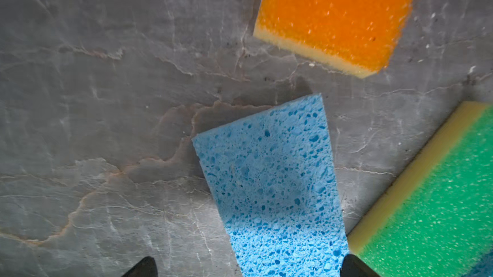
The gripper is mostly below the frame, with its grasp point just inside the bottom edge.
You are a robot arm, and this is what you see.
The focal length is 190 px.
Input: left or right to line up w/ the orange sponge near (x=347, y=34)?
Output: right
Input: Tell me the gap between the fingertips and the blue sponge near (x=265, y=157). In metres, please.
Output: about 0.057 m
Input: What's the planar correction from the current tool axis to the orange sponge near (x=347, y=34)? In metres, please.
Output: right 0.047 m, up 0.098 m
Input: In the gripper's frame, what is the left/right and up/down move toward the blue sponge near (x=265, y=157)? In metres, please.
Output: right 0.010 m, up 0.040 m
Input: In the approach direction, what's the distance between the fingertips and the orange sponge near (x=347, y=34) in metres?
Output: about 0.046 m
